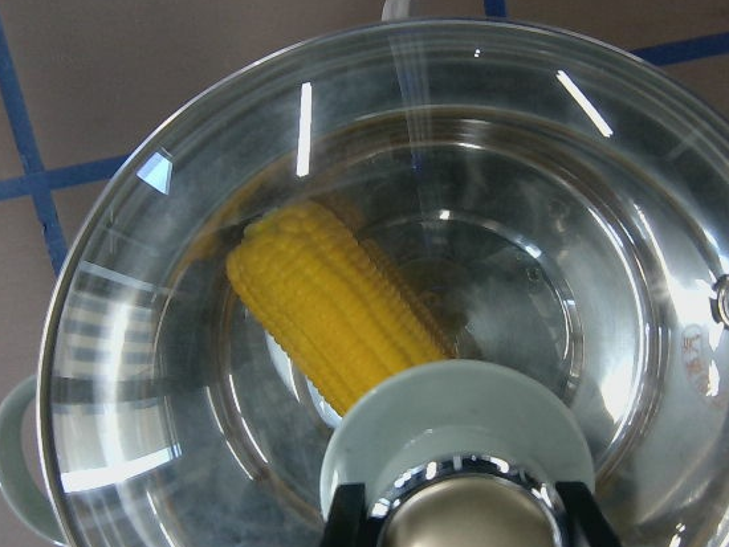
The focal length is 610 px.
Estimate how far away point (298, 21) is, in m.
0.291
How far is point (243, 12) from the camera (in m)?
0.290
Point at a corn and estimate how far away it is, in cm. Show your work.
Location: (332, 311)
Edge pixels: (282, 347), (383, 262)
Apparent size = sqrt((383 - 282)^2 + (347 - 262)^2) = 132 px
Real size ≈ 5.2 cm
Distance = focal length * real size / apparent size = 610 * 5.2 / 132 = 24.0 cm
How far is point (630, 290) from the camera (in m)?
0.257
